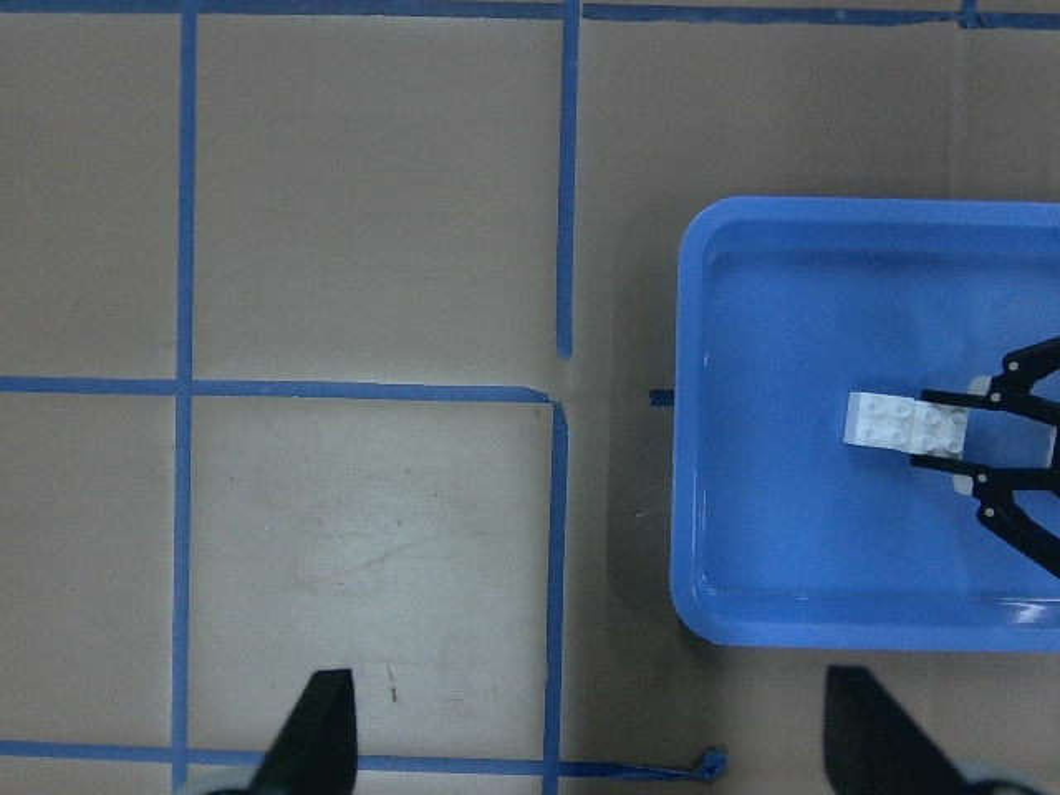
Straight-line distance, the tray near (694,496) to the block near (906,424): 0.135 m.
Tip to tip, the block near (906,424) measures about 0.069 m.
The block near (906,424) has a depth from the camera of 0.460 m.
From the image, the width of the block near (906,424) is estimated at 0.033 m.
